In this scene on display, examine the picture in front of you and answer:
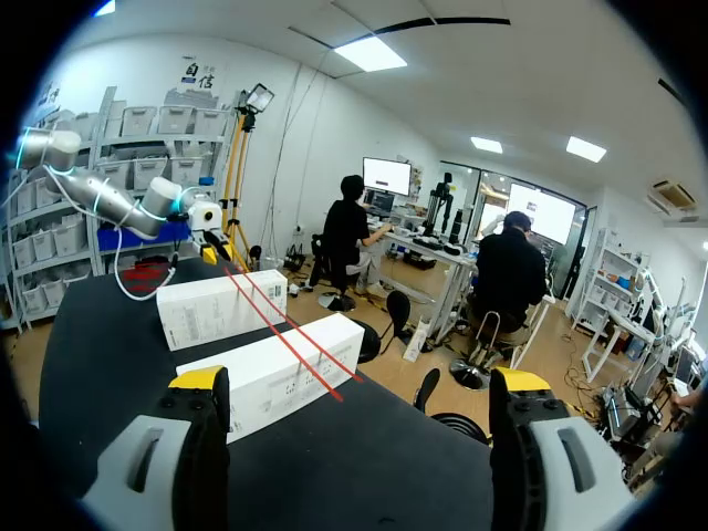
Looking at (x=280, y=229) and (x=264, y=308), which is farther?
(x=280, y=229)

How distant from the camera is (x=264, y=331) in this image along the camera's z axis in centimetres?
46.8

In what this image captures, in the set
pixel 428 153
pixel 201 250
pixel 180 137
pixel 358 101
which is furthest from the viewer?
pixel 428 153

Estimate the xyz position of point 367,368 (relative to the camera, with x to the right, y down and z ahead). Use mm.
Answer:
(53, 659, 1471)

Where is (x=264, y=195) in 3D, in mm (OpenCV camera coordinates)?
(-1107, -880, 2463)

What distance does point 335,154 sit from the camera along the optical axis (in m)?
3.02

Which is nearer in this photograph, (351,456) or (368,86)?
(351,456)

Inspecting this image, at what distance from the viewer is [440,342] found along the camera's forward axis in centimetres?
189.5

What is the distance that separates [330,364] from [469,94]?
317.1 cm

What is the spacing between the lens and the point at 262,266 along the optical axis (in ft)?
7.03

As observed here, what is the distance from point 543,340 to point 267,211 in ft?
12.27

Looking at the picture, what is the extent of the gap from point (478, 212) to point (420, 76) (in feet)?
13.33

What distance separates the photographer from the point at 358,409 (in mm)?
330

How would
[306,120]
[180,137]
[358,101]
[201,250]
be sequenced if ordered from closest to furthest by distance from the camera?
1. [201,250]
2. [180,137]
3. [306,120]
4. [358,101]

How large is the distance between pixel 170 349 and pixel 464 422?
966mm

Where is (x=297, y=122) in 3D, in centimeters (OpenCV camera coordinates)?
(-76.6, -181.0, 235.5)

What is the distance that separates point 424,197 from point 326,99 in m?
3.59

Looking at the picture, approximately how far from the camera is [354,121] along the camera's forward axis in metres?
2.99

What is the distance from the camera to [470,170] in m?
5.01

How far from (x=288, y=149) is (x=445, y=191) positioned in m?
2.59

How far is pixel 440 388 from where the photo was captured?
1367 mm

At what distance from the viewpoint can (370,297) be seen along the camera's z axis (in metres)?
2.49
